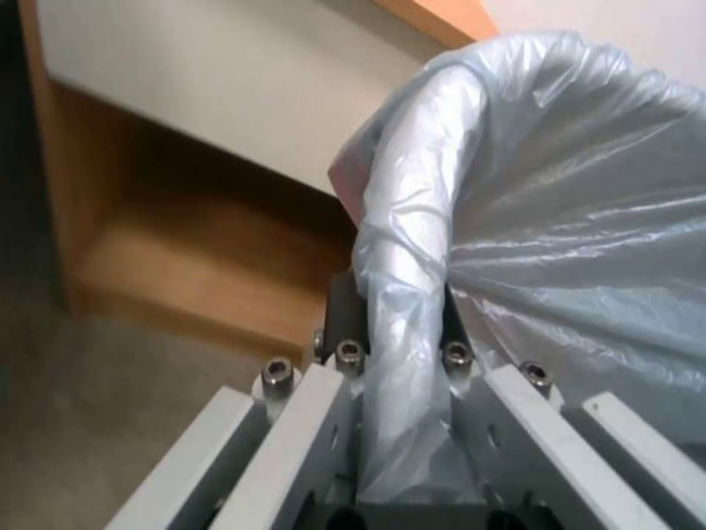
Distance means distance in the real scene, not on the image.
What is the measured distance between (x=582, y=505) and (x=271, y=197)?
667 mm

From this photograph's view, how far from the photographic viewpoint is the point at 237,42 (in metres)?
0.284

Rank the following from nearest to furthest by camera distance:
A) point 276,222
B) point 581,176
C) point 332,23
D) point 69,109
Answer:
point 581,176 < point 332,23 < point 69,109 < point 276,222

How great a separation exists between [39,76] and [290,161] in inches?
8.40

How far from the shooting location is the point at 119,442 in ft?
1.415

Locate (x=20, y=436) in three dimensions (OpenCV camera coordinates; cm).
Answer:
(-37.5, 14.7, 39.7)

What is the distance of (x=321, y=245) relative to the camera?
2.208 ft

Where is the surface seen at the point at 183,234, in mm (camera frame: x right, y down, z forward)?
(-266, -34, 558)

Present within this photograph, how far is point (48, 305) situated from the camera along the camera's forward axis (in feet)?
1.562

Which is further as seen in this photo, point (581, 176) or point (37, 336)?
point (37, 336)

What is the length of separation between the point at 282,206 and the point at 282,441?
2.078ft

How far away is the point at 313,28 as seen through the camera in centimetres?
28.0

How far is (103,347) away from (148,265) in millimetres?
99

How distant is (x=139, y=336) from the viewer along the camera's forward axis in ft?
1.660

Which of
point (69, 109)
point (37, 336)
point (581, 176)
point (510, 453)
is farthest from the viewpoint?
point (37, 336)

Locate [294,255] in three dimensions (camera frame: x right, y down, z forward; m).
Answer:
(-0.104, -0.010, 0.630)

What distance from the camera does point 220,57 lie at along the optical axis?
0.950ft

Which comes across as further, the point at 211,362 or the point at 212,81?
the point at 211,362

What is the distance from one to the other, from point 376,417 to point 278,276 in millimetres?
513

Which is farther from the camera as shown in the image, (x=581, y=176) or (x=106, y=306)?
(x=106, y=306)

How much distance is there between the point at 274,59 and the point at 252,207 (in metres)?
0.383

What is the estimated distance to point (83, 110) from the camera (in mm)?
379

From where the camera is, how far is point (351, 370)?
0.103 m
